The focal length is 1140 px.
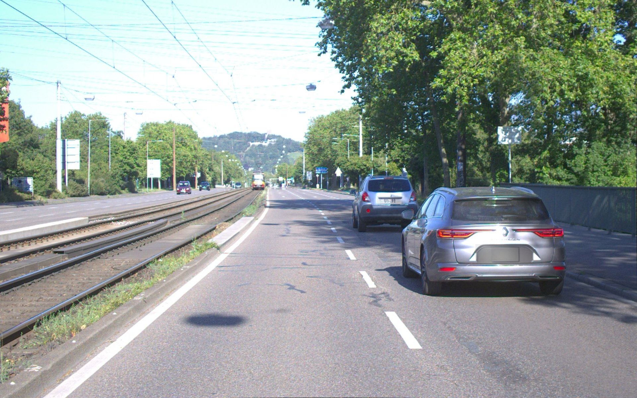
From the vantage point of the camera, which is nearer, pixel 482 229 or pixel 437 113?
pixel 482 229

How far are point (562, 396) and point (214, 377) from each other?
2642 millimetres

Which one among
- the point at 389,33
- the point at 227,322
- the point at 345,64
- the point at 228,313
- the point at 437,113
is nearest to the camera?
the point at 227,322

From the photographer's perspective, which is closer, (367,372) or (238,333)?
(367,372)

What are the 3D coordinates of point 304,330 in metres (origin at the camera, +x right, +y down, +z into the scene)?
(-0.12, 1.38, 11.61)

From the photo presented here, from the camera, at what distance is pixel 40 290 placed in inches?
689

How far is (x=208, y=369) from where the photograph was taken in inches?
363

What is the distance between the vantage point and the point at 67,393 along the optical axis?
8.07m

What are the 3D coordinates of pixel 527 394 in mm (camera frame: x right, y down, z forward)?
(1536, 1443, 8275)

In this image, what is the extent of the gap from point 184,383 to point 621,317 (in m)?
6.13

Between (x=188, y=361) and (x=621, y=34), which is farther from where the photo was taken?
(x=621, y=34)

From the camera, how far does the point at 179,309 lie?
522 inches

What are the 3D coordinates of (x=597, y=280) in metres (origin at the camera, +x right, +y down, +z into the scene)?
(4.16, 1.26, 16.83)

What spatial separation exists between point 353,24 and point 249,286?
1443 inches

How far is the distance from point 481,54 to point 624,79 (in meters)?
5.52

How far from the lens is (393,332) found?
37.8 ft

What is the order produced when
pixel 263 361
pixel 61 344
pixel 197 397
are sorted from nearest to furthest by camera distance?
pixel 197 397 < pixel 263 361 < pixel 61 344

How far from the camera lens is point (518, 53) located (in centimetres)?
4168

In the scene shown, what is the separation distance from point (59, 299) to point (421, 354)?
774cm

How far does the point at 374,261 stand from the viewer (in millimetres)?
21932

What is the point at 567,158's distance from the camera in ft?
160

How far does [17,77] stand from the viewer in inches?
2615

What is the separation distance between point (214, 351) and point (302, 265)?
10.2 metres
